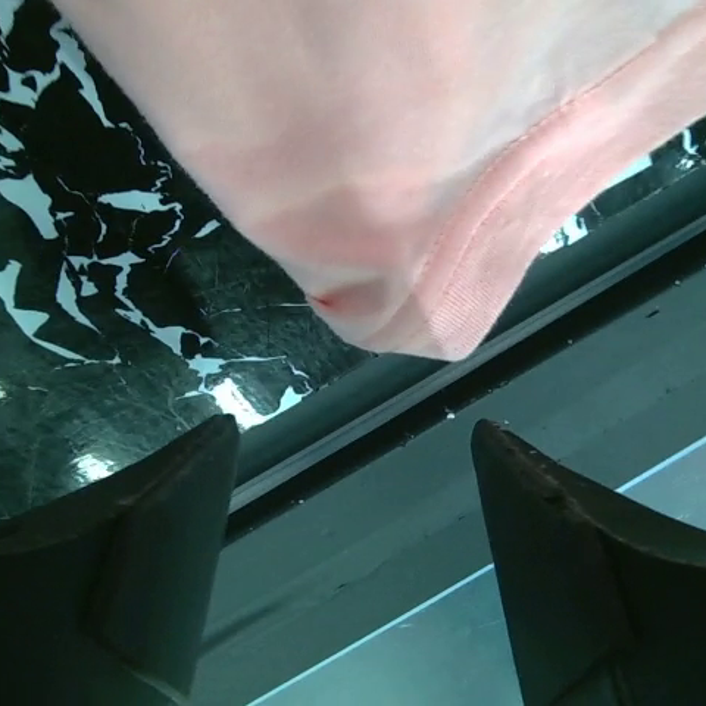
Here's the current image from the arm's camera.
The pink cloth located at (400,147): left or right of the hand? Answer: right
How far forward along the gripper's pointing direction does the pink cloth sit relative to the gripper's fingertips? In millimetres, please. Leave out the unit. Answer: 37
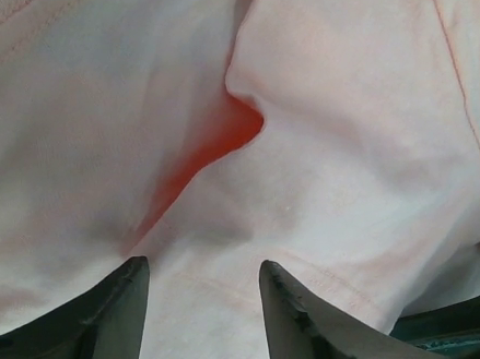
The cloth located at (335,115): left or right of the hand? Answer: right
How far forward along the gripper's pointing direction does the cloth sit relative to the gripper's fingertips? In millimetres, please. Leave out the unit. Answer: 66
